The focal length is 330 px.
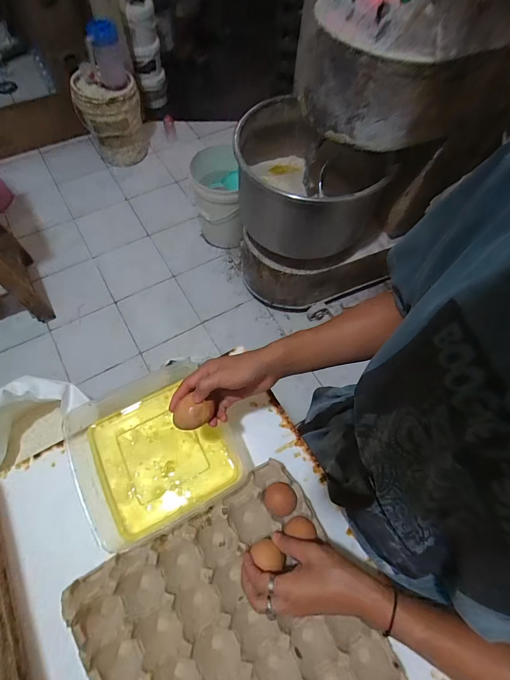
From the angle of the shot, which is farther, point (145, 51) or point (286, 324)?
point (145, 51)

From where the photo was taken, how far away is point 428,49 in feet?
2.333

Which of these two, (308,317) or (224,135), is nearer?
(308,317)

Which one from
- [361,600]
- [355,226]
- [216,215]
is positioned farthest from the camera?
[216,215]

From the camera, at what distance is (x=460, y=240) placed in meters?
0.292

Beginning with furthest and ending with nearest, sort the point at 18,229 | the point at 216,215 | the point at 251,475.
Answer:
1. the point at 18,229
2. the point at 216,215
3. the point at 251,475

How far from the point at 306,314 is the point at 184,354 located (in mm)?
566

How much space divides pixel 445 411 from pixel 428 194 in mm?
1074

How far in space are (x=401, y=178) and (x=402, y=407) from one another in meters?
0.956

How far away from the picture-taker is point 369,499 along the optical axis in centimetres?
39.9

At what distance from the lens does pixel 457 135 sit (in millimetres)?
909

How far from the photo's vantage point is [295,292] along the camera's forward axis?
1.346 m

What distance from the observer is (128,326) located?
4.948ft

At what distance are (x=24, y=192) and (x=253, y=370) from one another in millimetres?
1893

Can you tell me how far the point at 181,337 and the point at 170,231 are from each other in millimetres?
561

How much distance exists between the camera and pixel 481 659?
0.298m

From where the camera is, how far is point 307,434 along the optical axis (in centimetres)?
58.1

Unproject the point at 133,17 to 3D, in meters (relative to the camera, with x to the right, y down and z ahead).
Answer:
(-0.609, -1.619, 1.654)

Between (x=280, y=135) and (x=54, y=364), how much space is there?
4.220 ft

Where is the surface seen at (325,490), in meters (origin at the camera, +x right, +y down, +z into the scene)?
(0.106, 0.227, 0.495)

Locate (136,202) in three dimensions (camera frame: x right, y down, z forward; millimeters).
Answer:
(-628, -727, 1742)

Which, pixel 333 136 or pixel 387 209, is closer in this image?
pixel 333 136

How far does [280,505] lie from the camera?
0.434 m
